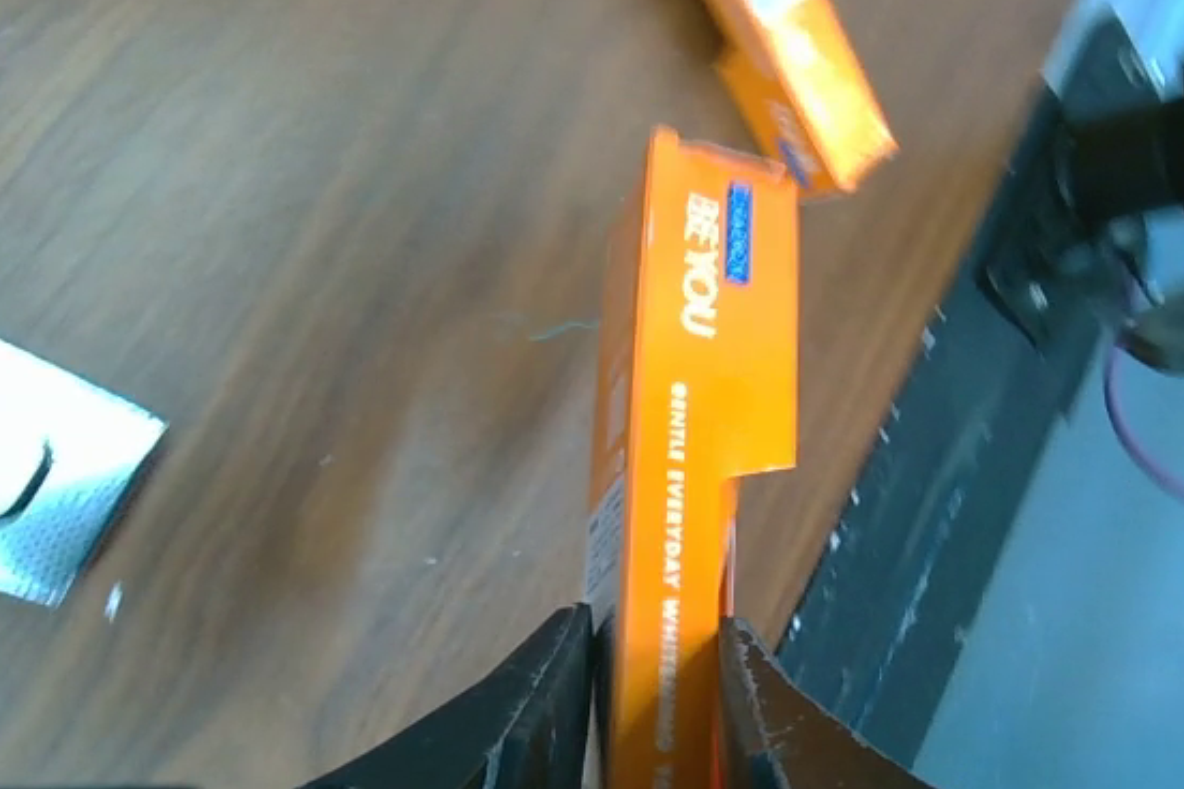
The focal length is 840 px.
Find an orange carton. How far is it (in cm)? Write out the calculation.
Pixel: (792, 71)
Endpoints: (733, 96), (847, 42)
Span in the image = √((847 - 733)² + (96 - 42)²) = 126 px
Physical span ≈ 4.8 cm
Distance = focal length · physical span / span in the image = 840 · 4.8 / 126 = 32.0 cm
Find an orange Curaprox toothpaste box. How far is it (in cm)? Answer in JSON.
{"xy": [696, 410], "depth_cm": 14.2}
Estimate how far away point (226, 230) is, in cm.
23.8
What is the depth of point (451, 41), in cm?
27.1
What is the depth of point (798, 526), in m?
0.375
